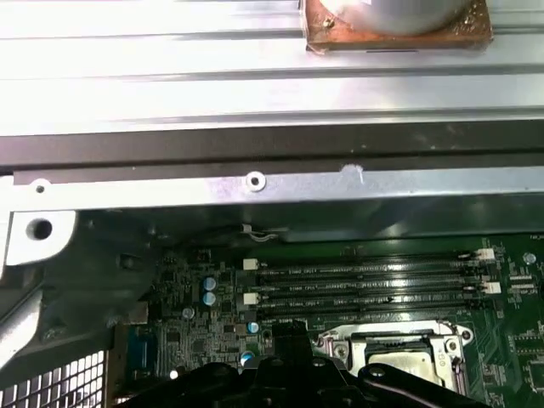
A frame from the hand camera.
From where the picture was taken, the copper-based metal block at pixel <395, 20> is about 10.5 in away.
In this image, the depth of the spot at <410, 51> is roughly 11.2 in.
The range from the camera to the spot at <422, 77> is 10.9 in.
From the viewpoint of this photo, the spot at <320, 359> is 4.6 in away.
